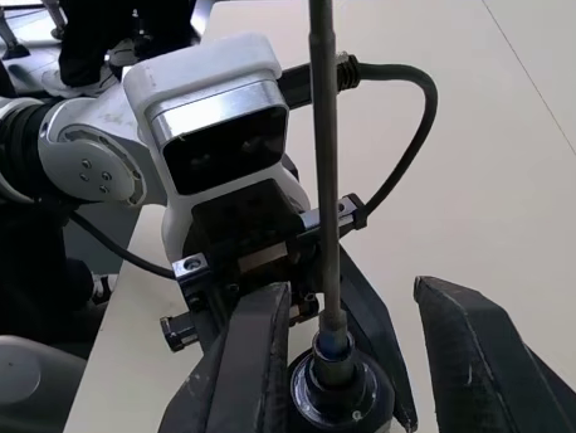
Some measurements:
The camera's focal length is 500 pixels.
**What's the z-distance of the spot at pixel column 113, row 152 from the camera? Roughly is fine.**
25 centimeters

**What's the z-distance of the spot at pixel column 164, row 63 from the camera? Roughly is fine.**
15 centimeters

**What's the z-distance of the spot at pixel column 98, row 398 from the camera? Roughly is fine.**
29 centimeters

